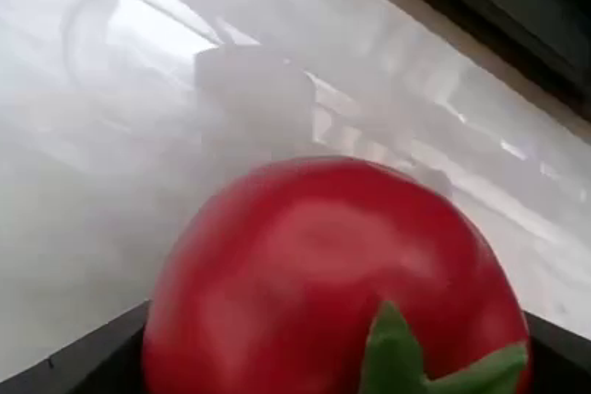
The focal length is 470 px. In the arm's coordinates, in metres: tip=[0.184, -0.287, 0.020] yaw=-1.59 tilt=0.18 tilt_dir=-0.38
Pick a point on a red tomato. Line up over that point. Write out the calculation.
Red tomato: at (337, 324)
Going straight down, the gripper lands at: (317, 318)
Error right in the image ≈ -0.004 m
Error up in the image ≈ 0.016 m
Image right, in the arm's axes = (cos(yaw), sin(yaw)) = (cos(-1.59), sin(-1.59)) = (-0.019, -1.000)
Image up, in the arm's axes = (-sin(yaw), cos(yaw)) = (1.000, -0.019)
Move = error right × image right + error up × image up = -0.004 × (-0.019, -1.000) + 0.016 × (1.000, -0.019) = (0.016, 0.004) m
Target = tip + move = (0.184, -0.287) + (0.016, 0.004) = (0.200, -0.283) m
Length of the move = √(0.016² + 0.004²) = 0.016 m
Already lined up (within 0.02 m)? 0.016 < 0.02, so yes
